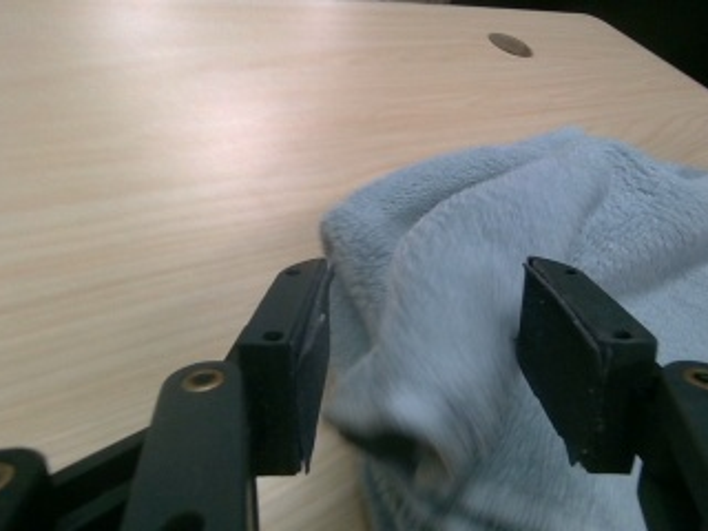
**What depth would a depth sensor at the camera report for the towel located at (629, 222)?**
approx. 0.189 metres

**camera to the spot at pixel (571, 169) distance pls**
approx. 0.184 metres

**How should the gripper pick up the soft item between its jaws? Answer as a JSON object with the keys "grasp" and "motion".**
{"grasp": "pinch a raised fold between the jaws", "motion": "lift slowly so the fabric does not slip"}

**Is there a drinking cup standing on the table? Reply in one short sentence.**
No, there is no cup on the table.

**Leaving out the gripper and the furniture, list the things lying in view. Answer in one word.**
Towel

**How far is the spot at pixel (702, 288) from me, looking through this camera?**
approx. 0.202 metres

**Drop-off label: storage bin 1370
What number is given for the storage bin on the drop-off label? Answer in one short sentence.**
The storage bin number is 1370.

**From where the camera sits, does the spot at pixel (18, 414) lie nearer than the spot at pixel (633, 430)? Return a boolean.**
false

